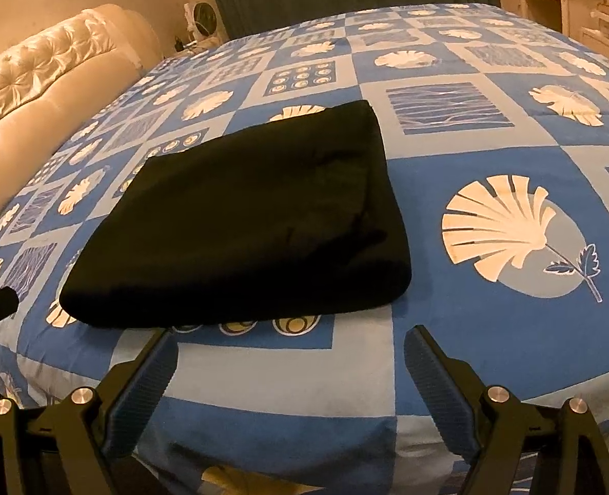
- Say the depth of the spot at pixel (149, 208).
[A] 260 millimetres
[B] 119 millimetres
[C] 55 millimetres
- [A] 260 millimetres
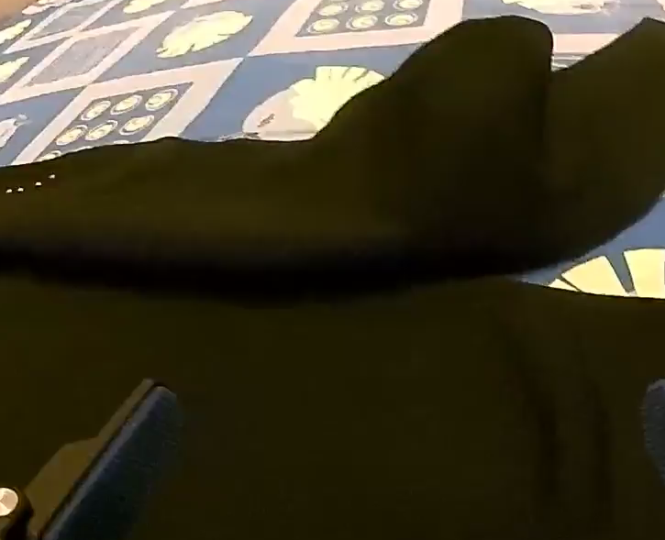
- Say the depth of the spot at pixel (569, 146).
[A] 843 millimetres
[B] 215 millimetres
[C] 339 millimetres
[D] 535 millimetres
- [C] 339 millimetres
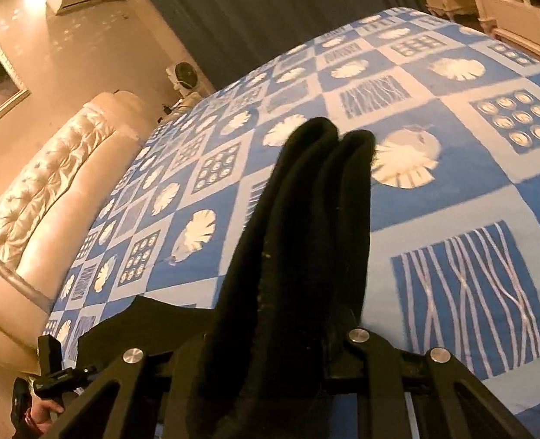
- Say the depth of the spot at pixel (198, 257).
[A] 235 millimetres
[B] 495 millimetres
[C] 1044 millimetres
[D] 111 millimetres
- [B] 495 millimetres
